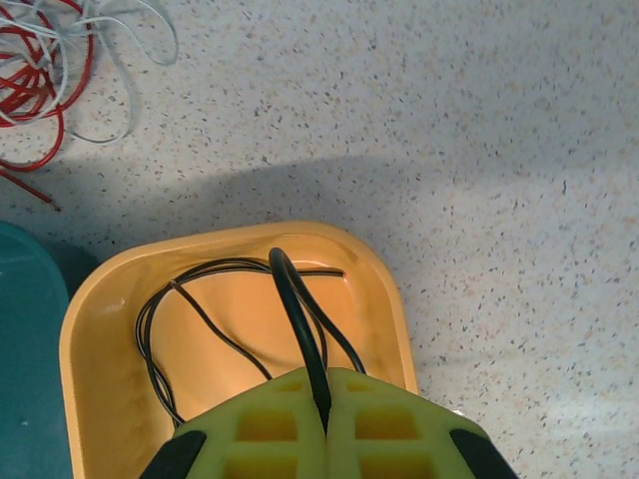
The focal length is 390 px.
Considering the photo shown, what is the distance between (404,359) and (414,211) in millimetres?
102

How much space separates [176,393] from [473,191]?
0.742 feet

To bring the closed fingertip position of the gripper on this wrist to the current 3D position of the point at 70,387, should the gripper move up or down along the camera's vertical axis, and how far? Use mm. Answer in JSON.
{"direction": "down", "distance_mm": 33}

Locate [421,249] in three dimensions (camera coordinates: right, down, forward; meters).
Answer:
(0.064, 0.004, 0.247)

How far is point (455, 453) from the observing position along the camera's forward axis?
0.056 m

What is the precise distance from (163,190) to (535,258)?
9.54 inches

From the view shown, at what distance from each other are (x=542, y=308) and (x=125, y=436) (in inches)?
10.06

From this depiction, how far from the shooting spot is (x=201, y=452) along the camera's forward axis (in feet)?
0.189

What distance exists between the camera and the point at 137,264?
0.190m

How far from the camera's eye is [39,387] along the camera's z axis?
249 millimetres

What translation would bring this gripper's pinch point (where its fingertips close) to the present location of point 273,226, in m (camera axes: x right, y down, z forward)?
(-0.024, -0.043, 0.091)

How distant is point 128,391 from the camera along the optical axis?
0.725 ft

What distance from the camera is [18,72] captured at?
0.258m

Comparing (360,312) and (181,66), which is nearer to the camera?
(360,312)

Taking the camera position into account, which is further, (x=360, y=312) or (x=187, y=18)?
(x=187, y=18)

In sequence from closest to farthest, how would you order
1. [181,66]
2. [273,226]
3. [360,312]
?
1. [273,226]
2. [360,312]
3. [181,66]

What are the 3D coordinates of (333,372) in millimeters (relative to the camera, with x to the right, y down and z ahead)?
(3, 29, 87)

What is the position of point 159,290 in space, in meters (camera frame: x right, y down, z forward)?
(-0.099, 0.029, 0.238)

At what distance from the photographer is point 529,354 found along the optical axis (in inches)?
9.48

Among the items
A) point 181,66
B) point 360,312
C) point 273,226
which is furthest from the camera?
point 181,66

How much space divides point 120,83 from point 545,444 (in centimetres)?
35.8

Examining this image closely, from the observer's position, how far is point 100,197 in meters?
0.257

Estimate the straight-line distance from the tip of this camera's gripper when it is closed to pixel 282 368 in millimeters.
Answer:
157

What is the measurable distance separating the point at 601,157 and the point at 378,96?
14.6 cm

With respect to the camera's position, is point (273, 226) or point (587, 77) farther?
point (587, 77)

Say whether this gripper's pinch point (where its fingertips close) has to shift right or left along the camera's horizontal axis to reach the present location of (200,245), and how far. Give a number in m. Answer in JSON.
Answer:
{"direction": "left", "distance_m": 0.059}

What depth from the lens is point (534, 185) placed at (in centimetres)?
24.6
